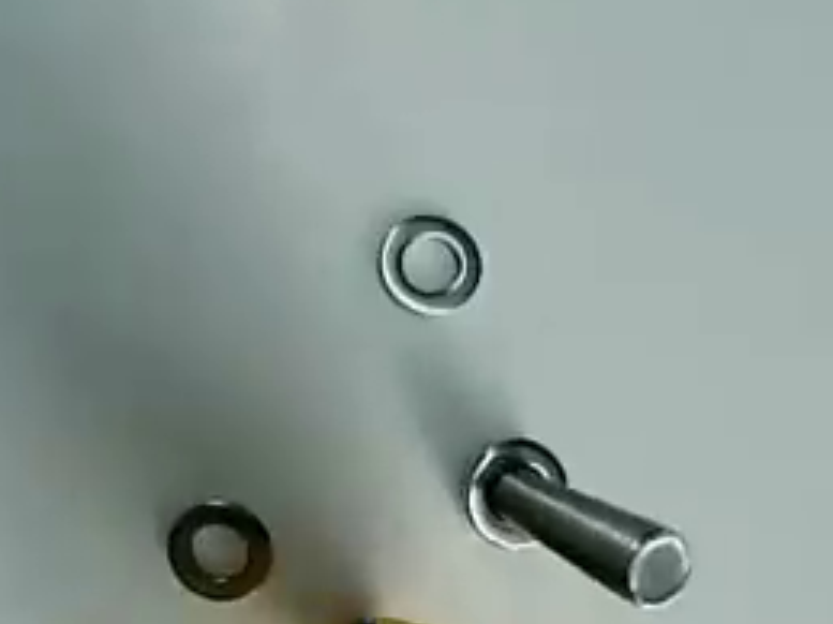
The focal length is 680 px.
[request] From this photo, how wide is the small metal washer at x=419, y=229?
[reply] approximately 1.9 cm
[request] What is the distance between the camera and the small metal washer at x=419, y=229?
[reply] approximately 12.7 cm
